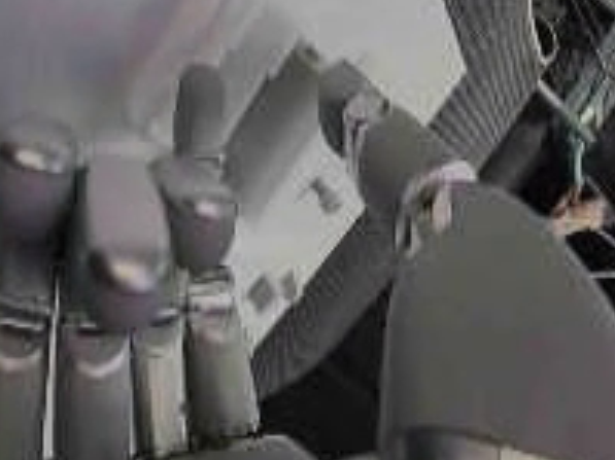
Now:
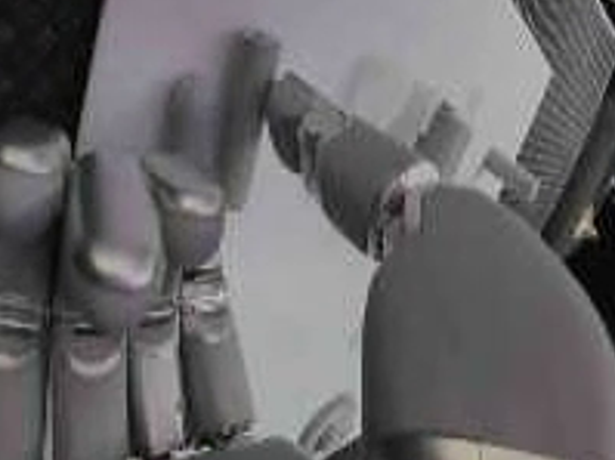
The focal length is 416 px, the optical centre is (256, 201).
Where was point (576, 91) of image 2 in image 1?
[489, 104]
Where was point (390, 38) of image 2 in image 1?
out of view
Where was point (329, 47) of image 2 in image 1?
out of view
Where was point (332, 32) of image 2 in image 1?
out of view
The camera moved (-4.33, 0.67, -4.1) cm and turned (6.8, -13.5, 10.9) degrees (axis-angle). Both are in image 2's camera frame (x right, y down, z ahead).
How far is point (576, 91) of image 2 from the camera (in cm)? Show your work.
In image 1: (489, 104)
Lens distortion: too large to triangulate
Estimated depth ≈ 42.1 cm
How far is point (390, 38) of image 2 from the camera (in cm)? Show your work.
In image 1: out of view, so can't triangulate
Estimated depth ≈ 17.8 cm
